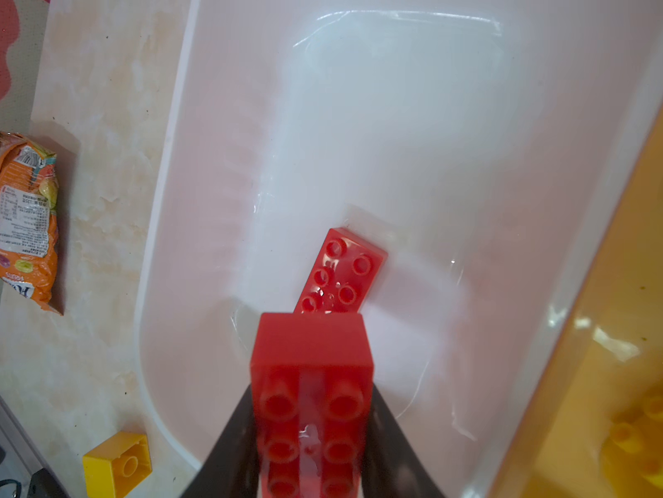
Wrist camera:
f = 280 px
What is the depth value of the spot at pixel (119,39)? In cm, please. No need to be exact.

22

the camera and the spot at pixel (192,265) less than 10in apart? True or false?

True

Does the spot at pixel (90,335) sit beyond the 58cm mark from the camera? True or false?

False

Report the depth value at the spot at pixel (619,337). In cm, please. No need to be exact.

13

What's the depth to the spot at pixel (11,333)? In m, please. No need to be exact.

0.31

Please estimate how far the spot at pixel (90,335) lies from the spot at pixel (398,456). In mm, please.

323

